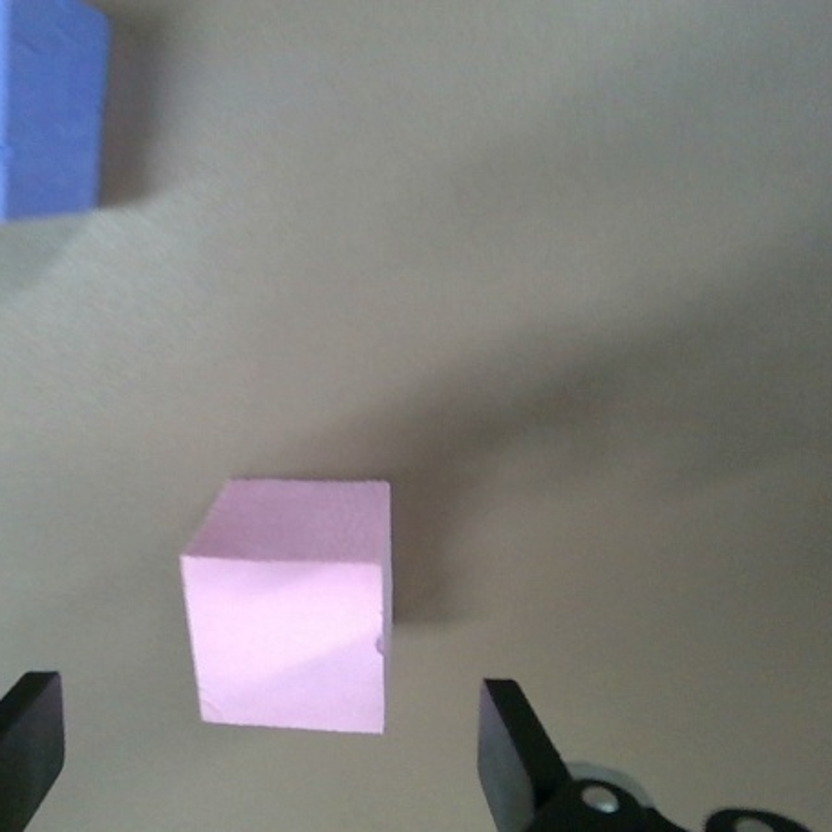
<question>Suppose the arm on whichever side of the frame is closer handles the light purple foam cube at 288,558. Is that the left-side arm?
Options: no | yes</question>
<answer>yes</answer>
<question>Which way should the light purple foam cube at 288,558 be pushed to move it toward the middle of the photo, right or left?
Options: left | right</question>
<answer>right</answer>
